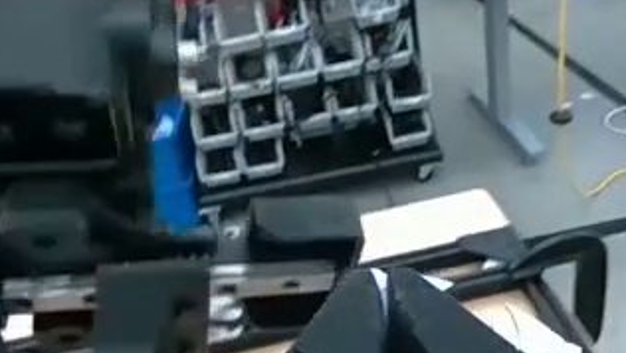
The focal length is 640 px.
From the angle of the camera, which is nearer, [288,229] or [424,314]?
[424,314]

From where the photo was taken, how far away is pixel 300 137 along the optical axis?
7.564 feet

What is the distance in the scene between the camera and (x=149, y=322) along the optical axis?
0.171 meters

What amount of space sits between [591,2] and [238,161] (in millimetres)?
2515

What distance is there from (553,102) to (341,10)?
1.136 meters

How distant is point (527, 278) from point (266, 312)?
1.548ft

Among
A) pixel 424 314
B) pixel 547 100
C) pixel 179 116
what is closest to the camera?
pixel 424 314

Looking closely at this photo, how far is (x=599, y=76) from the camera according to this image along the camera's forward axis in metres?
2.864

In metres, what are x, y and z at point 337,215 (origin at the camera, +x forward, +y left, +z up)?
(0.193, -0.007, -0.012)

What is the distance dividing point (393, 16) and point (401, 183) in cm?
60.7

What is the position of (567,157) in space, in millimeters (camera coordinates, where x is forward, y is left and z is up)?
(2358, -938, 68)

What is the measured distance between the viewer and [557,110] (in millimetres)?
2614

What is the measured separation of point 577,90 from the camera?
9.154 ft

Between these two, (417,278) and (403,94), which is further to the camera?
(403,94)

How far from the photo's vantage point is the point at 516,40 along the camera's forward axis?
3394 mm

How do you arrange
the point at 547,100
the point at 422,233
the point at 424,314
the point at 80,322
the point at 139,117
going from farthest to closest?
the point at 547,100 > the point at 422,233 > the point at 80,322 > the point at 139,117 > the point at 424,314

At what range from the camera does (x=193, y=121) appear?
2256mm

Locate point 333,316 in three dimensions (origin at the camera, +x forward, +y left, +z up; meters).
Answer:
(0.085, -0.003, -0.018)

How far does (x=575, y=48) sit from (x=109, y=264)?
3.350 meters

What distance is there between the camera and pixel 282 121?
2.253m

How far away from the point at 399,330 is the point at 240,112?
2.178 meters

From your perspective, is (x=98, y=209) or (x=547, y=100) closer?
(x=98, y=209)

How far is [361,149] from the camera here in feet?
7.840
